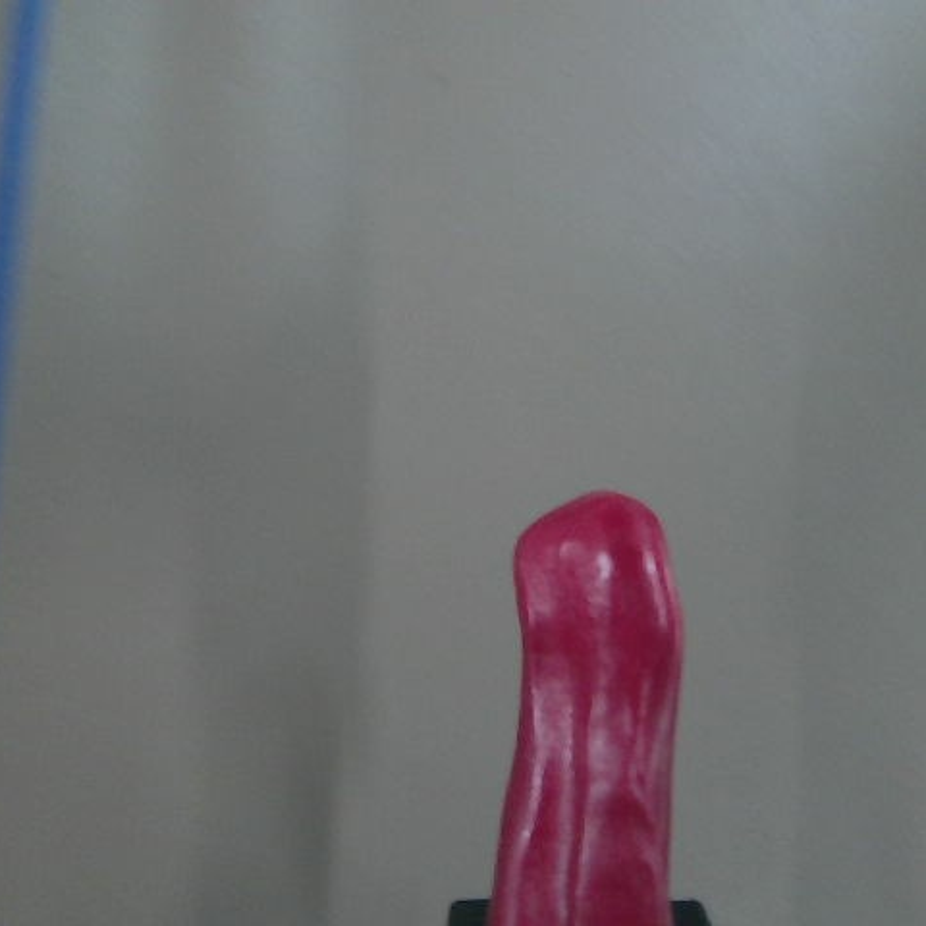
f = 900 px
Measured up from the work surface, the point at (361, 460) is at 0 millimetres.
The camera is 261 millimetres above the work surface.
